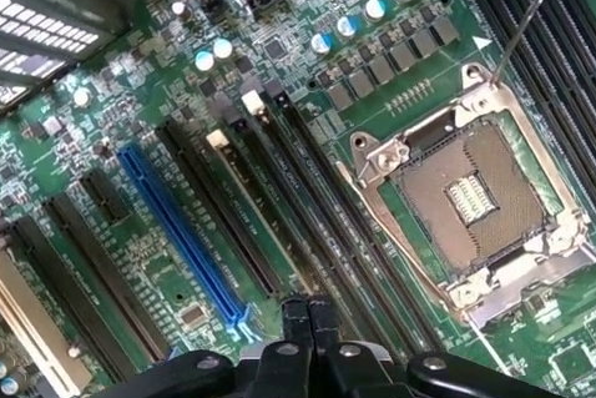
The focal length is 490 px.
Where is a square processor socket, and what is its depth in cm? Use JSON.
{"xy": [466, 190], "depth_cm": 21.4}
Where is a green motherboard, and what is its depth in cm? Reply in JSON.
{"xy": [584, 333], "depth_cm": 21.9}
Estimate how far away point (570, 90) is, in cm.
20.4
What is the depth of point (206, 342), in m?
0.228
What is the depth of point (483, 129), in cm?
21.0
